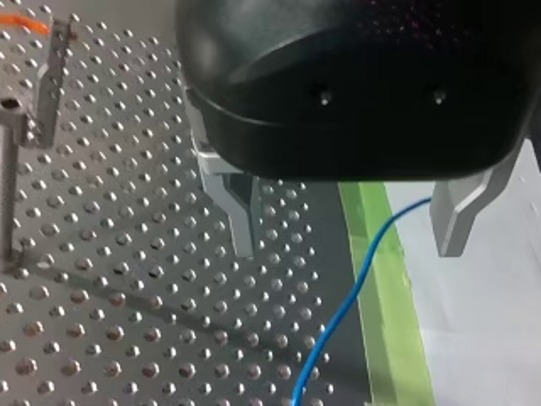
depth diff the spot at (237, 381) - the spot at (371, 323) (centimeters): -6
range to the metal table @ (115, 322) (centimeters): 29
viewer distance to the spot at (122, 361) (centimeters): 28
